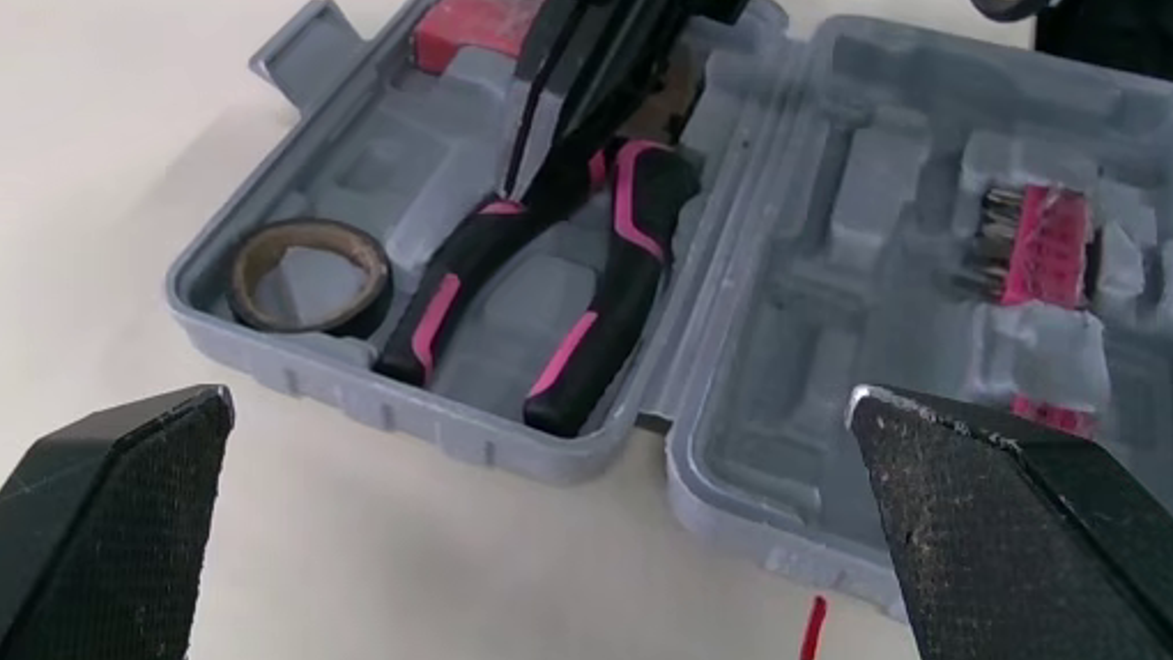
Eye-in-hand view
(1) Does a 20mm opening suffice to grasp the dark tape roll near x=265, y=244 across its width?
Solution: no
